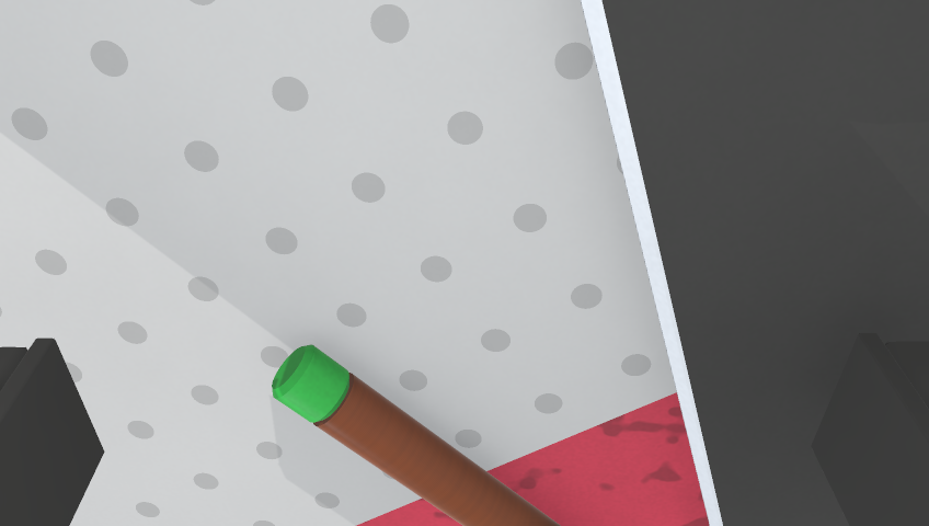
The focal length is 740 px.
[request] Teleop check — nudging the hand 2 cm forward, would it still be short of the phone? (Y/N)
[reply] N
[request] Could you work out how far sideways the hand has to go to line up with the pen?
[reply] left 1.0 cm
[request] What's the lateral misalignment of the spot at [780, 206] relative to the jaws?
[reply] right 3.8 cm
